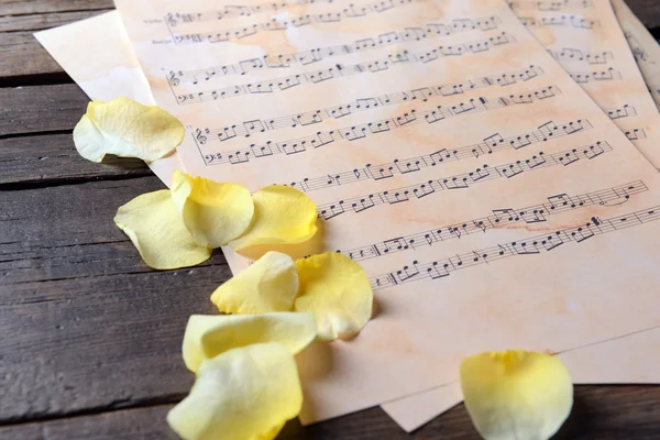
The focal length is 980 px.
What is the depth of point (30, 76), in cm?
48.9
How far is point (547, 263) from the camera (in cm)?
42.0
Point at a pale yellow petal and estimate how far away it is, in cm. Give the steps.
Pixel: (244, 333)
Endpoints: (184, 341), (315, 325)
Size in pixels = √((315 − 184)² + (341 − 325)²) = 132 px
Real size ≈ 5.1 cm
Depth = focal length × real size / size in pixels = 980 × 5.1 / 132 = 37.9 cm
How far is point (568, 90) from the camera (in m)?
0.501
